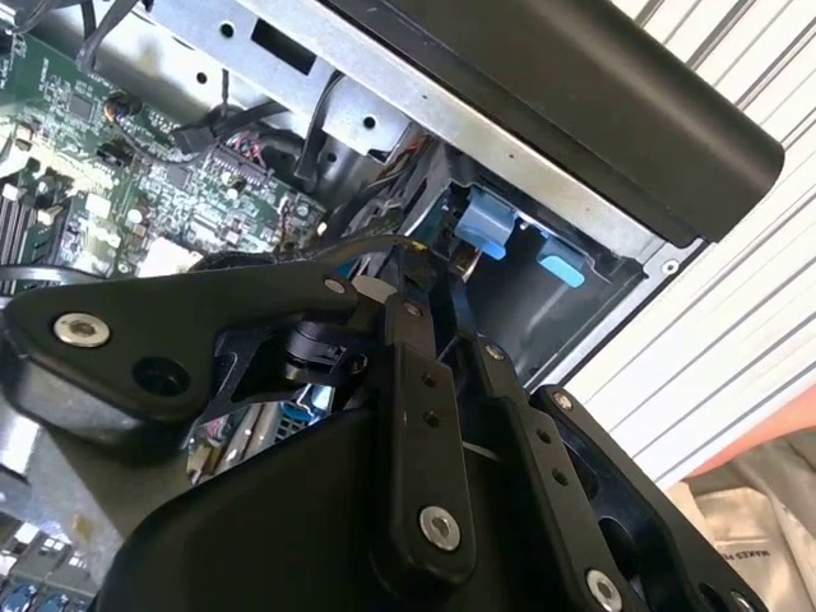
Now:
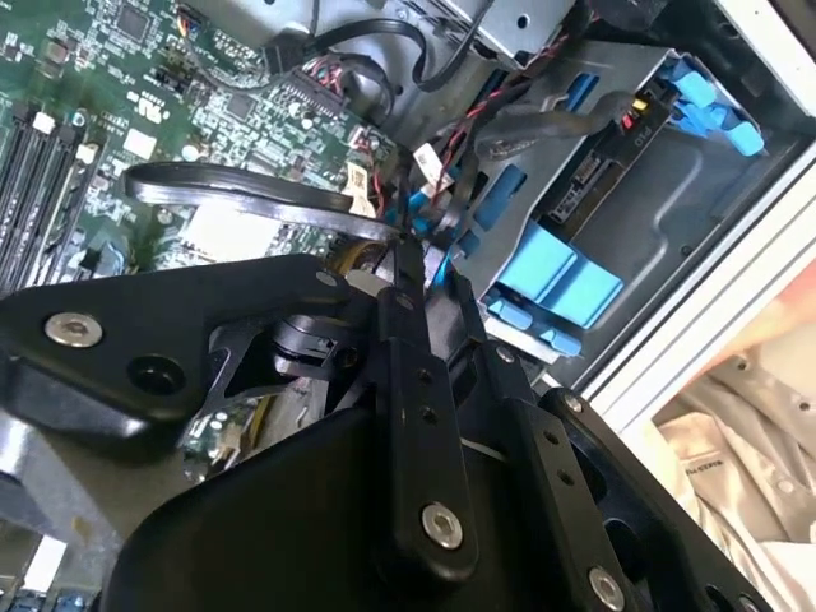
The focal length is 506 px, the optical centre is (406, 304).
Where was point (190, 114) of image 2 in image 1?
[136, 181]
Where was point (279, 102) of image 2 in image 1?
[212, 172]
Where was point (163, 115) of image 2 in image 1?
[114, 182]
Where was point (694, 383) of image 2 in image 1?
[757, 451]
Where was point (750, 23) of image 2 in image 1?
[507, 167]
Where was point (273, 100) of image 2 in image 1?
[206, 170]
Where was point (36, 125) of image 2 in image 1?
[5, 194]
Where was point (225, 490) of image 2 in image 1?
on the gripper
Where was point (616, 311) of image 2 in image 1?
hidden
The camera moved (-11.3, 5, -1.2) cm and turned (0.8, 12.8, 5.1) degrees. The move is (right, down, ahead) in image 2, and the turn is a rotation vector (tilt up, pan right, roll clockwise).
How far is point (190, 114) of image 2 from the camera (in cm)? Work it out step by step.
Match in image 1: (136, 181)
Lens distortion: small
Corrected for the turn = (136, 181) rotated by (-0.8, -12.8, -5.1) degrees = (-43, 202)
Shift in x = -43 - 190 = -233 px
Pixels from centre = -43 - 406 = -449 px
Depth = (focal length * move right - pixels from centre * move ahead) / shift = (506 * (-11.3) - (-449) * (-1.2)) / (-233) = (-5717.8 - 538.8) / (-233) = -6256.6 / (-233) = 26.9 cm
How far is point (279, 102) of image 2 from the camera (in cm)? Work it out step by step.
Match in image 1: (212, 172)
Lens distortion: small
Corrected for the turn = (212, 172) rotated by (-0.8, -12.8, -5.1) degrees = (56, 189)
Shift in x = 56 - 279 = -223 px
Pixels from centre = 56 - 406 = -350 px
Depth = (focal length * move right - pixels from centre * move ahead) / shift = (506 * (-11.3) - (-350) * (-1.2)) / (-223) = (-5717.8 - 420) / (-223) = -6137.8 / (-223) = 27.5 cm
